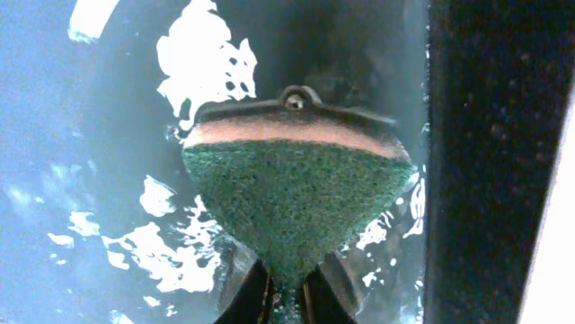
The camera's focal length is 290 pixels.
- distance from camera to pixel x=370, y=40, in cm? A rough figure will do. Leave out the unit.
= 8
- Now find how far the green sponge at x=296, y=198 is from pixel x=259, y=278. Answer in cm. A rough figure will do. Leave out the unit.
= 2
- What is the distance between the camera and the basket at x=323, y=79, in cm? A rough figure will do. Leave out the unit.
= Not in view.
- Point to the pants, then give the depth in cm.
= Pants not found.
